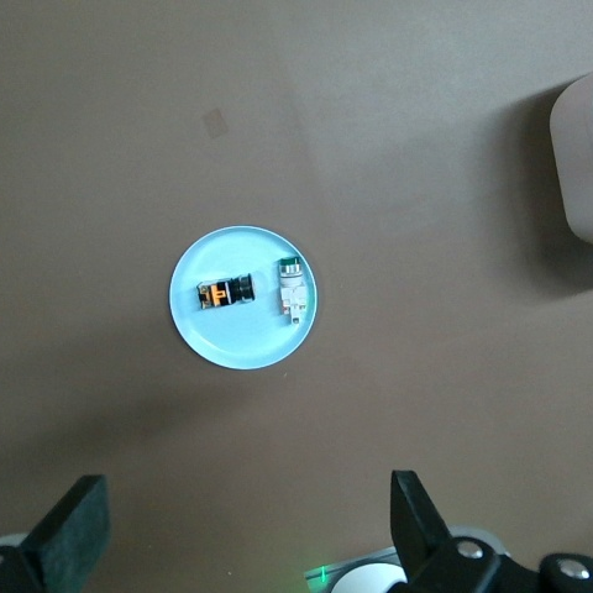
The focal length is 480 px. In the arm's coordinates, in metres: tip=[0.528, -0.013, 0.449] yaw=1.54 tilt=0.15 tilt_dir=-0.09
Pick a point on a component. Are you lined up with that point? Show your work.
Component: pixel (218, 293)
Where the gripper would land: (277, 266)
Error right in the picture ≈ -0.072 m
Error up in the picture ≈ -0.027 m
Picture right, in the arm's axes = (cos(yaw), sin(yaw)) = (cos(1.54), sin(1.54)) = (0.031, 1.000)
Picture up, in the arm's axes = (-sin(yaw), cos(yaw)) = (-1.000, 0.031)
Move = error right × picture right + error up × picture up = -0.072 × (0.031, 1.000) + (-0.027) × (-1.000, 0.031) = (0.025, -0.073) m
Target = tip + move = (0.528, -0.013) + (0.025, -0.073) = (0.553, -0.086) m
Length of the move = √(0.025² + (-0.073)²) = 0.077 m
Lined up (within 0.02 m)? 0.077 ≥ 0.02, so no
